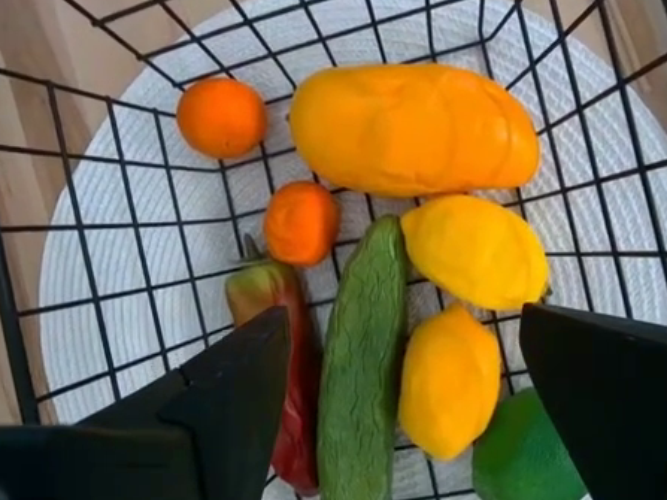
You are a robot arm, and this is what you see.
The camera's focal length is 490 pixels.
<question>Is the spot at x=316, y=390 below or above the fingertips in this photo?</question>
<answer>below</answer>
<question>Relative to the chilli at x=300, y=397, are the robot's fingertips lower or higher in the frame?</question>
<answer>higher</answer>
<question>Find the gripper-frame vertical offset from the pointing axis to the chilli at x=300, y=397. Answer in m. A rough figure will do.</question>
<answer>down 0.10</answer>
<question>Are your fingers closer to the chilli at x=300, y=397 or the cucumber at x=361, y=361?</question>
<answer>cucumber</answer>
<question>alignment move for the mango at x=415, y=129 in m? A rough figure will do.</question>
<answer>right 0.01, then up 0.03</answer>
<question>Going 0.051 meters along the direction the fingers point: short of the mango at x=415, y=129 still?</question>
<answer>yep</answer>
